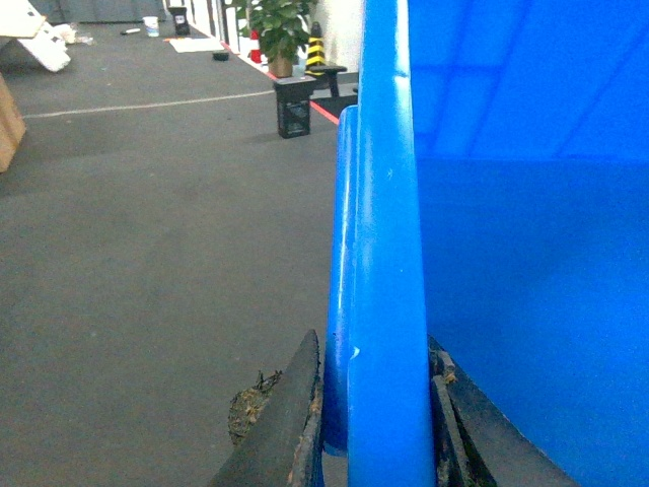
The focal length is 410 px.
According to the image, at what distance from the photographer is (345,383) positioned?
0.251 ft

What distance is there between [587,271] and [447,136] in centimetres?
12.6

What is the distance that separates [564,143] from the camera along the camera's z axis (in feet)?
0.935

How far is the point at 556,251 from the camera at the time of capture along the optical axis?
0.880 ft

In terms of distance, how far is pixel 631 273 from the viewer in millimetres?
260

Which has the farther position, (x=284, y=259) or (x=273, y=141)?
(x=273, y=141)

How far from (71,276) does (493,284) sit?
570 mm

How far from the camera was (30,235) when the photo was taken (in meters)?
0.662

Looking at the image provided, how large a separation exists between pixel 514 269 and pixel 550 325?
40mm

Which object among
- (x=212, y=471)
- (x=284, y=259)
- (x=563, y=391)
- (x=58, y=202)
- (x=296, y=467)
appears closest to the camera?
(x=296, y=467)

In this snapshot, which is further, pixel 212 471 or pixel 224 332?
pixel 224 332

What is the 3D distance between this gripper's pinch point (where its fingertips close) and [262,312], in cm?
43.6

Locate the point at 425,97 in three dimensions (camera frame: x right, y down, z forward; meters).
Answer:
(0.055, -0.093, 0.250)

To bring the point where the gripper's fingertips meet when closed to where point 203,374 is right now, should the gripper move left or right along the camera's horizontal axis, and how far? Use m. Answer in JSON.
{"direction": "left", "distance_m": 0.149}

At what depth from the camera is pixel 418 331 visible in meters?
0.082

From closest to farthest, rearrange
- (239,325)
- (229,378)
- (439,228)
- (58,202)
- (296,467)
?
(296,467), (439,228), (229,378), (239,325), (58,202)

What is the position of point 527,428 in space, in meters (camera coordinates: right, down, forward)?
(0.102, 0.095, 0.217)

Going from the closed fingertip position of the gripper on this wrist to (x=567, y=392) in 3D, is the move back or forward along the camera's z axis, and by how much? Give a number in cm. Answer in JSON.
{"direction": "forward", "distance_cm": 12.6}

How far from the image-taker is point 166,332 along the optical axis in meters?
0.488

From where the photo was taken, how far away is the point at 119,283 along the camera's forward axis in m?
0.565

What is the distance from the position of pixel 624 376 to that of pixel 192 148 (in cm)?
93.1

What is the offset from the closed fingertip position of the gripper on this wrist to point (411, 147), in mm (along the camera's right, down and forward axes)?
(11, -49, 5)

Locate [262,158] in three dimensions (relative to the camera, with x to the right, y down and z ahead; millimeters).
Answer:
(-163, -207, 919)

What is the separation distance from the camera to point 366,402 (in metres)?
0.074

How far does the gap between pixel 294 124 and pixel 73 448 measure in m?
0.801

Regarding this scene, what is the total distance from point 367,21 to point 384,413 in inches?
4.95

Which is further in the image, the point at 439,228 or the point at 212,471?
the point at 212,471
